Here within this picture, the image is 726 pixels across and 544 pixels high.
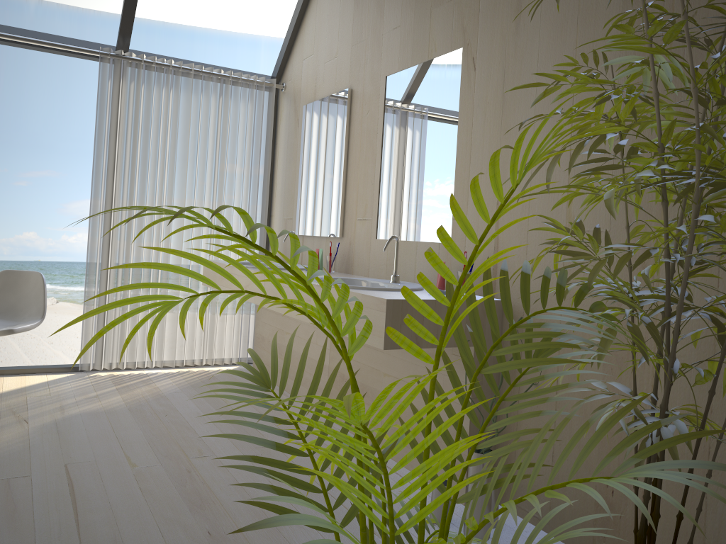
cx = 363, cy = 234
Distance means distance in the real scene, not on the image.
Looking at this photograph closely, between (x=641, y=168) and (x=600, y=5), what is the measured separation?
1.13 m

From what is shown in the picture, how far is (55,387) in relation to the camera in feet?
12.1

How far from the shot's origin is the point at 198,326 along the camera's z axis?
439 cm

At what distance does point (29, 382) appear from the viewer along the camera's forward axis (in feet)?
12.3

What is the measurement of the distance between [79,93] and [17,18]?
1834 millimetres

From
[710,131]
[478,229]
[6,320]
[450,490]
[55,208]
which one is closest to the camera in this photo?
[450,490]

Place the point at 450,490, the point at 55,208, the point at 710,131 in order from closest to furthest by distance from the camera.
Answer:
the point at 450,490
the point at 710,131
the point at 55,208

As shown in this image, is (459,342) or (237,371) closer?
(459,342)

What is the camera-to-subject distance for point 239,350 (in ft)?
14.7

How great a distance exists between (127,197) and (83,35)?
10962mm

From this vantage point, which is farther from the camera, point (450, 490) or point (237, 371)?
point (237, 371)

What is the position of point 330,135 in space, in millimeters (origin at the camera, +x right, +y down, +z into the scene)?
(-201, -602, 3823)

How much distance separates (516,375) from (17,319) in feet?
9.34

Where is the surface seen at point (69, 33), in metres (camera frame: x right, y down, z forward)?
(-6.19, -4.24, 13.25)

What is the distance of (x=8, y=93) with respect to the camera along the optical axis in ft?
41.9

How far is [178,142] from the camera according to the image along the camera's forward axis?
169 inches

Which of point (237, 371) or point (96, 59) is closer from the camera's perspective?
point (237, 371)

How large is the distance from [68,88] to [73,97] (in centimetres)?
21

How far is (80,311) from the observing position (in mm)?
13416

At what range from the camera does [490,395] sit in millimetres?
2400

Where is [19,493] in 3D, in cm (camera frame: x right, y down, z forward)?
(-122, 92, 223)

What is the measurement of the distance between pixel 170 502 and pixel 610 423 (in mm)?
1888

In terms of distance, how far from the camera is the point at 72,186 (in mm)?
13327
